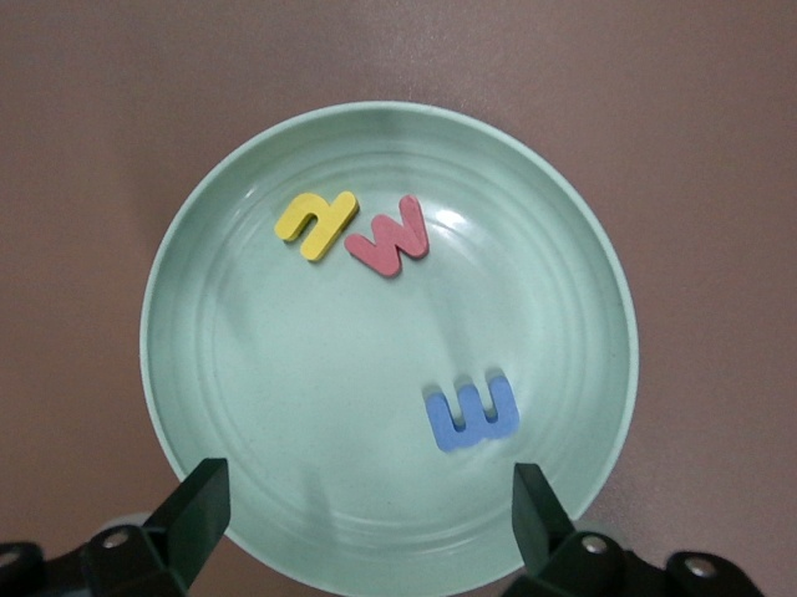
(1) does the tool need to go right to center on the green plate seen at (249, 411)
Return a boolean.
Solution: False
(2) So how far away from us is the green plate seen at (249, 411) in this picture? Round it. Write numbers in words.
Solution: Twenty-two centimetres.
